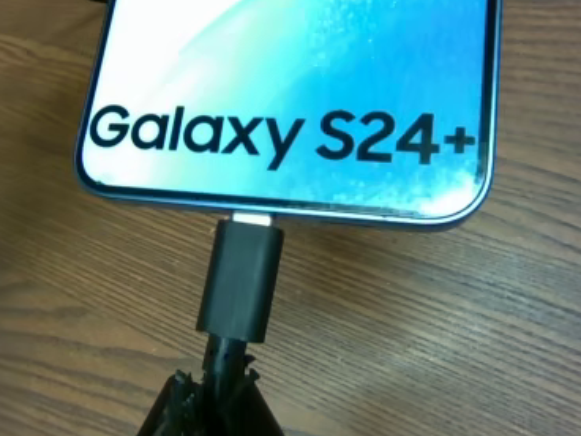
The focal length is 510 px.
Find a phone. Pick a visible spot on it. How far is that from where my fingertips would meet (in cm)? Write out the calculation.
Where the fingertips would meet: pixel (223, 402), depth ≈ 9.5 cm
Phone: pixel (297, 75), depth ≈ 9.0 cm
Ahead = object depth − fingertip depth = 9.0 − 9.5 = -0.5 cm
Right of the fingertips ≈ 1.3 cm
Down from the fingertips ≈ -5.9 cm
Straight-line distance = √(ahead² + right² + down²) = √((-0.5)² + 1.3² + (-5.9)²) = 6.1 cm
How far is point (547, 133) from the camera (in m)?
0.256
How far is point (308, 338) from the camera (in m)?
0.261
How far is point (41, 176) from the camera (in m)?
0.349
